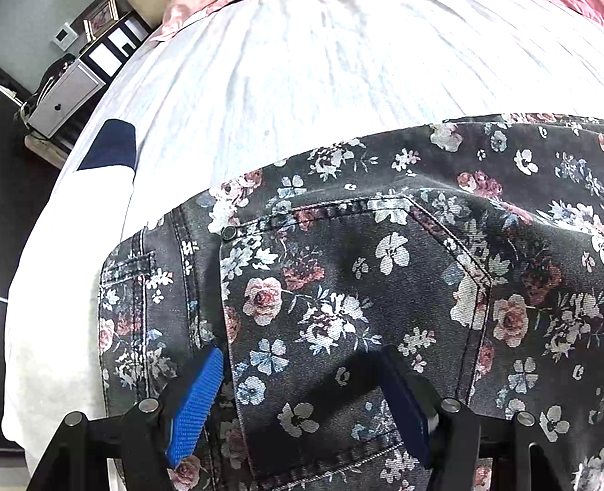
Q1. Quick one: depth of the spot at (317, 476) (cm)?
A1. The spot at (317, 476) is at a depth of 8.8 cm.

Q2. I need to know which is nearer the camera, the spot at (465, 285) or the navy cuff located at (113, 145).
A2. For the spot at (465, 285) versus the navy cuff located at (113, 145), closer to the camera is the spot at (465, 285).

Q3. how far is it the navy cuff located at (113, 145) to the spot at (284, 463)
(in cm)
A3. The real-world distance between the navy cuff located at (113, 145) and the spot at (284, 463) is approximately 31.6 cm.

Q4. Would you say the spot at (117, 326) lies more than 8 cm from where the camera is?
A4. Yes

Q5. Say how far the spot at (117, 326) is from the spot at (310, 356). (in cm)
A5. The real-world distance between the spot at (117, 326) and the spot at (310, 356) is approximately 11.8 cm.

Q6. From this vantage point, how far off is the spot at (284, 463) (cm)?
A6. From the lens, the spot at (284, 463) is about 9.3 cm away.

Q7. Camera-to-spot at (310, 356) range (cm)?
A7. Looking through the camera, the spot at (310, 356) is about 10.8 cm away.

